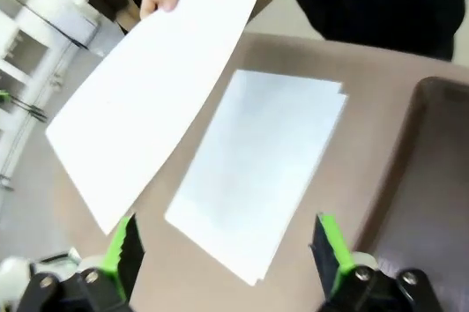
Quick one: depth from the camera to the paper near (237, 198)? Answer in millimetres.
The paper near (237, 198) sits about 467 mm away.
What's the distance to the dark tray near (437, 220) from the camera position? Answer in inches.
Roughly 11.3 in.
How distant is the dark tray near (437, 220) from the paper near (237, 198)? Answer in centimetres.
Looks like 28.1 cm.
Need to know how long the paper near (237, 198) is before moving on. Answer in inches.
Roughly 12.0 in.
